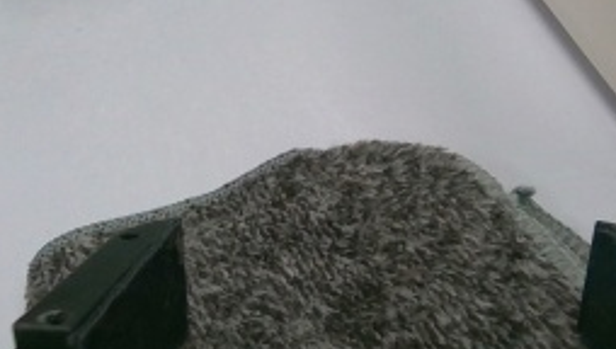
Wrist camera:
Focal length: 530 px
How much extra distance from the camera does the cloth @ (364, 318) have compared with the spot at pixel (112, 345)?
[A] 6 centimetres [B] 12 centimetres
[A]

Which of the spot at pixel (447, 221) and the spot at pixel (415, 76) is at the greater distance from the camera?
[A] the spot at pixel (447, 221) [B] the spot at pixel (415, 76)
[B]

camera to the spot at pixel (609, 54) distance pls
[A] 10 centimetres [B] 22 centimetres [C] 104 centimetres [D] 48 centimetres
[B]

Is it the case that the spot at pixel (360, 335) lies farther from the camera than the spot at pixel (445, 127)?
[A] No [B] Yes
[A]

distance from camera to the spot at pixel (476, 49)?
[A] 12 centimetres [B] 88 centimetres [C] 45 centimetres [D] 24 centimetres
[D]

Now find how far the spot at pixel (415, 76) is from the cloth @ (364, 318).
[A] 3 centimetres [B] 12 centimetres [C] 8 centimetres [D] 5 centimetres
[B]

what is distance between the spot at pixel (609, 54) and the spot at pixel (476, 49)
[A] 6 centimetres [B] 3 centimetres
[A]

